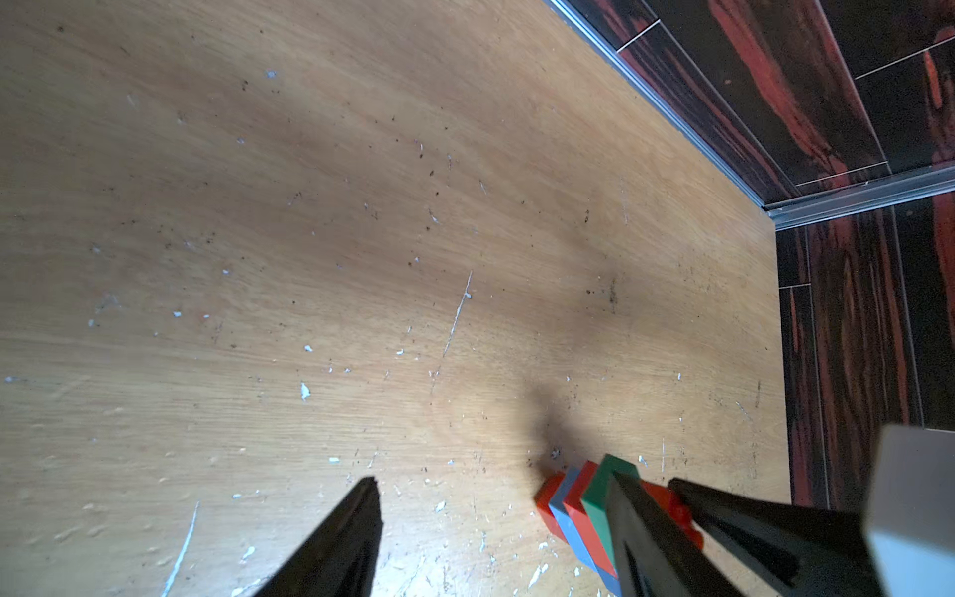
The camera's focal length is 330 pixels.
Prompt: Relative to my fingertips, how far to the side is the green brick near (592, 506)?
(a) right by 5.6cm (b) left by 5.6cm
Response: a

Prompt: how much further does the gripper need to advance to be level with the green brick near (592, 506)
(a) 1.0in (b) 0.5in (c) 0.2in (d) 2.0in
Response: d

